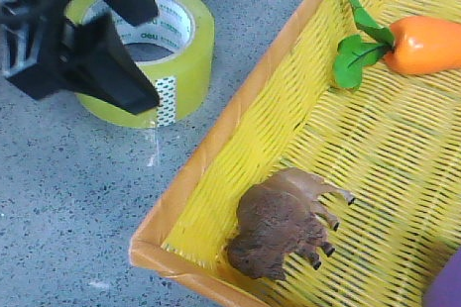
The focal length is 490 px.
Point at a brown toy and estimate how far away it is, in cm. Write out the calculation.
Pixel: (278, 210)
Edges: (238, 208), (331, 244)
Size in the image = sqrt((331 - 238)^2 + (244 - 208)^2) = 100 px
Actual size ≈ 5.9 cm
Distance = focal length * actual size / size in the image = 490 * 5.9 / 100 = 28.9 cm
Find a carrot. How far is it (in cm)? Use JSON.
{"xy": [418, 45], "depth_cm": 36.9}
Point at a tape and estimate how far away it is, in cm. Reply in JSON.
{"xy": [182, 29], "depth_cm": 37.9}
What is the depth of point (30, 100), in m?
0.370
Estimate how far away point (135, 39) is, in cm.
41.2
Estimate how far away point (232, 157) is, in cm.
27.8
